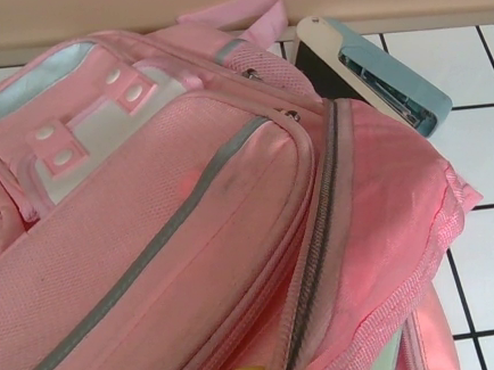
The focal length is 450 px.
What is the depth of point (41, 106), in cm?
32.1
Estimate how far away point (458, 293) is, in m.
0.342
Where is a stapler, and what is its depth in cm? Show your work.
Location: (384, 71)
Opposite edges: (296, 36), (437, 125)
Size in pixels = √((437 − 296)² + (125 − 36)²) = 167 px
Physical size ≈ 14.4 cm
Depth = focal length × physical size ÷ size in pixels = 450 × 14.4 ÷ 167 = 38.8 cm
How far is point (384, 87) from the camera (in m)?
0.378
